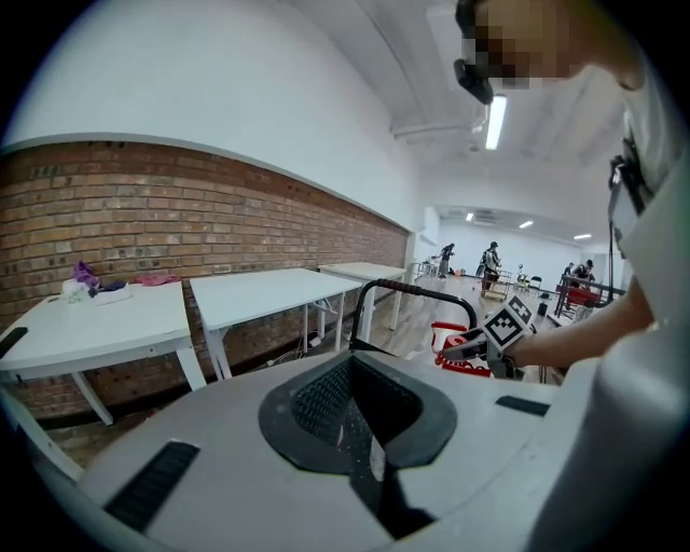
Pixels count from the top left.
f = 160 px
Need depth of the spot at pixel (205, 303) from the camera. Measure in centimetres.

Around 45.3 centimetres

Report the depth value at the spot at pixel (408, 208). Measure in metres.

Around 2.924 metres

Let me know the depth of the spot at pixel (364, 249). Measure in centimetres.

Around 213.3 centimetres

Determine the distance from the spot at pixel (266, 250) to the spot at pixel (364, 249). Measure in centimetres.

Around 134.8 centimetres

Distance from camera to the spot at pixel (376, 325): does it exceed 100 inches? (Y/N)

N

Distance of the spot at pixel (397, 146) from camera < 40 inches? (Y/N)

N

